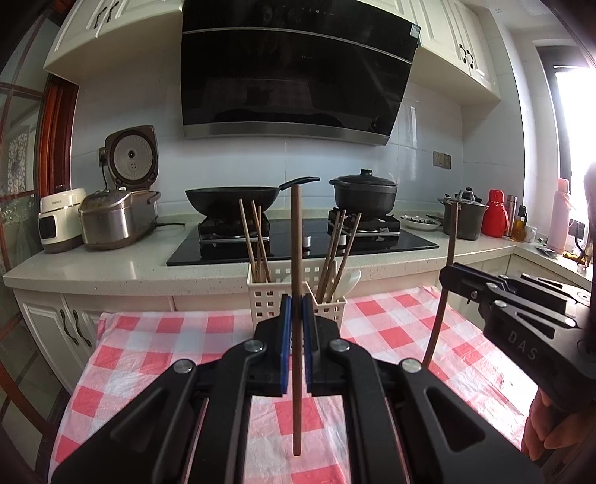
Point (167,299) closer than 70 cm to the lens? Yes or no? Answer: Yes.
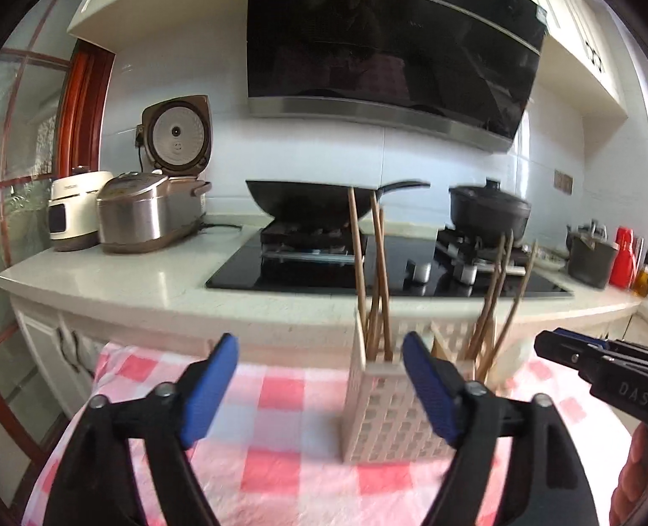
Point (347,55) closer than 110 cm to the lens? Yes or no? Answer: Yes.
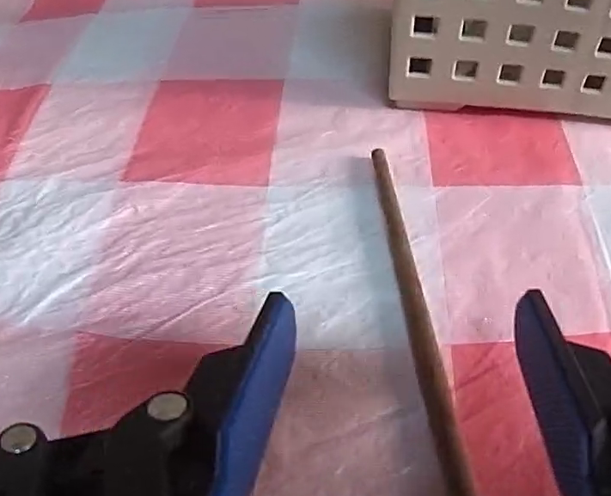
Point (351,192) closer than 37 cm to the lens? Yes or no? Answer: Yes.
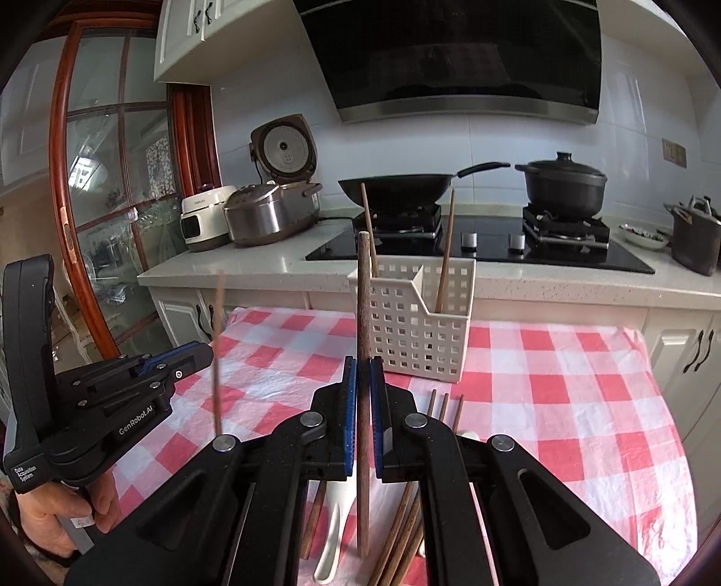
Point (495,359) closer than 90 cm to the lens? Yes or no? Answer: Yes.
